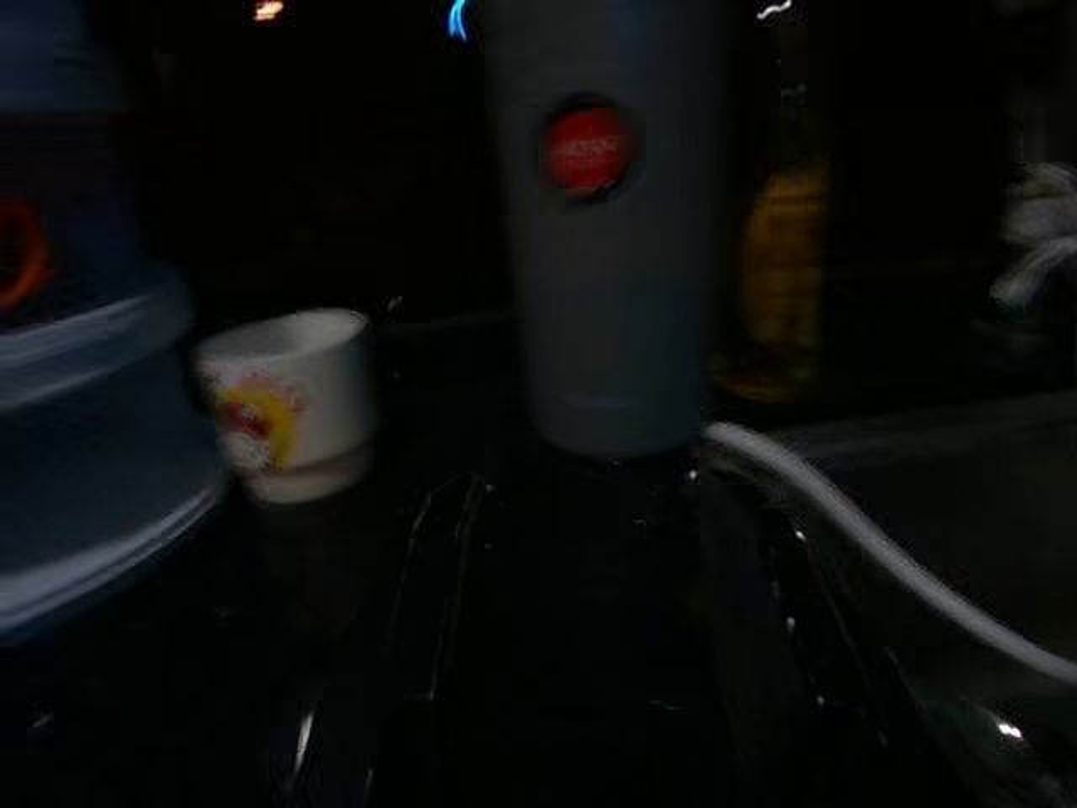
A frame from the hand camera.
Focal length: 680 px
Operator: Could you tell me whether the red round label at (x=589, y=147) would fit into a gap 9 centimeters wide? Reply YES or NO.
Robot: YES
